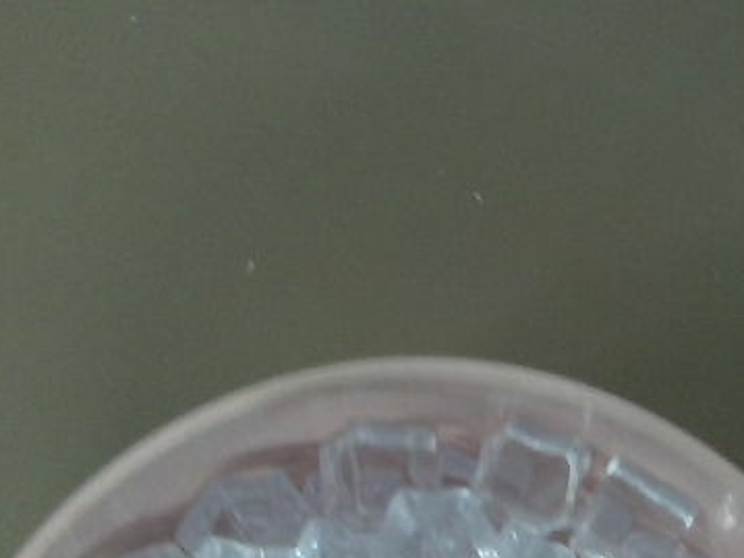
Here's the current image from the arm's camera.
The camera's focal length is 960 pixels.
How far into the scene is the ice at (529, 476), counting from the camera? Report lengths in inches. The depth is 8.9 inches.
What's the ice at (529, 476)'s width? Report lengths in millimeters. Approximately 23 millimeters.
